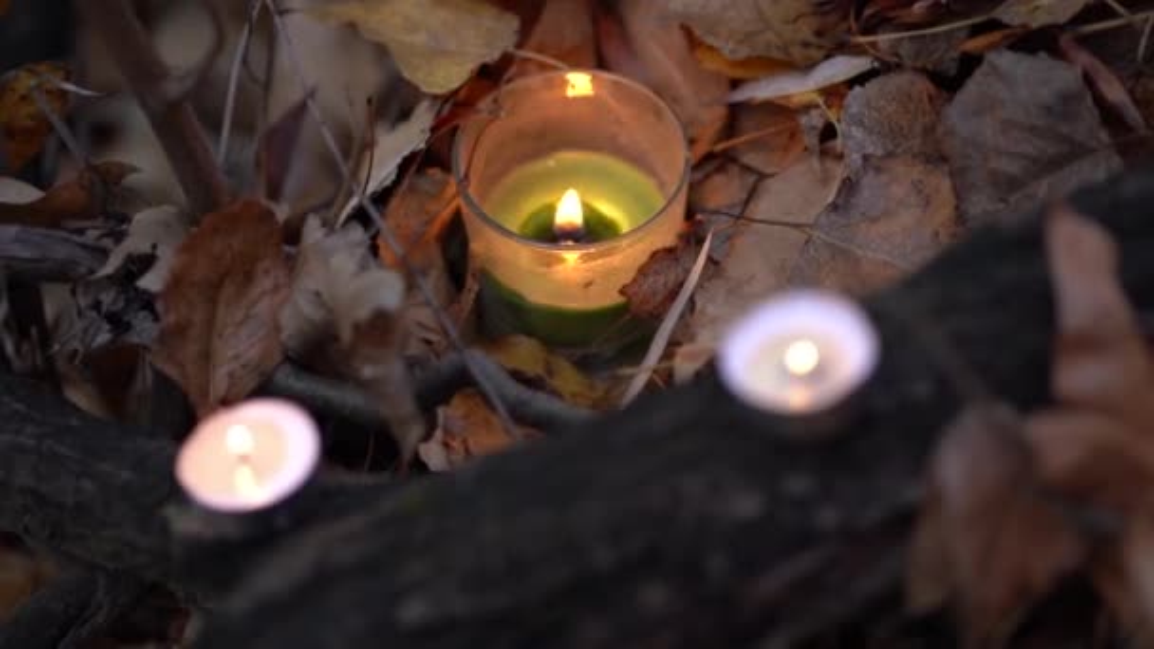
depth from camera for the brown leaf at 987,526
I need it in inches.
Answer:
17.8 inches
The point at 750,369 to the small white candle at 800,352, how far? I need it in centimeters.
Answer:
1.6 centimeters
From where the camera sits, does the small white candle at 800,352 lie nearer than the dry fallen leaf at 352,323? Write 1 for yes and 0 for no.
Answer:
1
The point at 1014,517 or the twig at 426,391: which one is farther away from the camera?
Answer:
The twig at 426,391
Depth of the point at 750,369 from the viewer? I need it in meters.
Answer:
0.460 meters
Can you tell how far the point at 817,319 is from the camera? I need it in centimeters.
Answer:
46.2 centimeters
